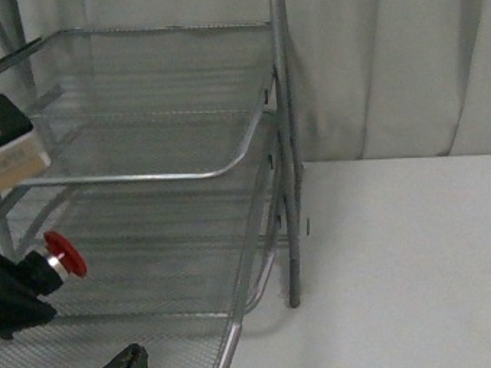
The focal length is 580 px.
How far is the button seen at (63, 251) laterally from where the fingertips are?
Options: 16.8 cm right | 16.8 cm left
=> 16.8 cm left
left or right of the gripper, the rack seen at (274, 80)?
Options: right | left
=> left
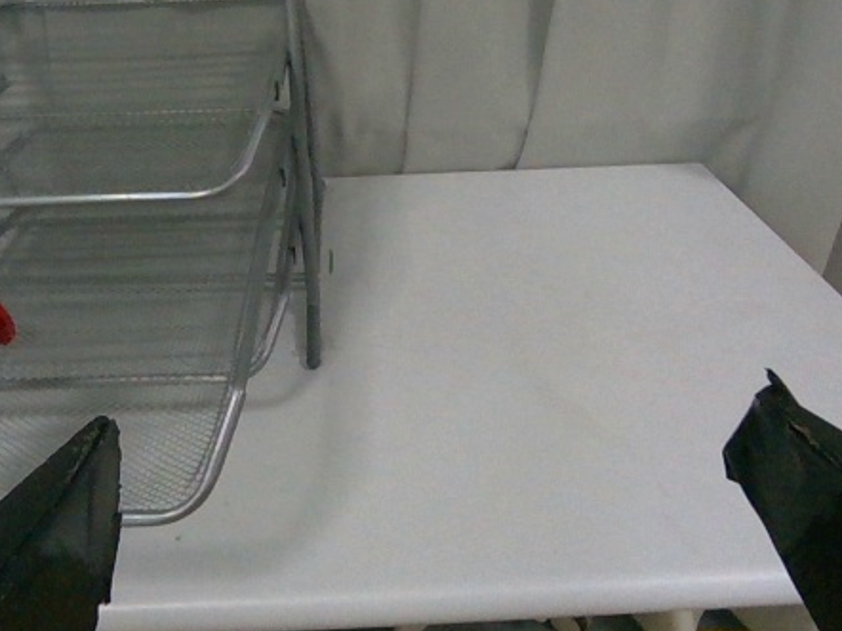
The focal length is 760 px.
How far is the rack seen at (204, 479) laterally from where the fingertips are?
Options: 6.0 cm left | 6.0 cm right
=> 6.0 cm left
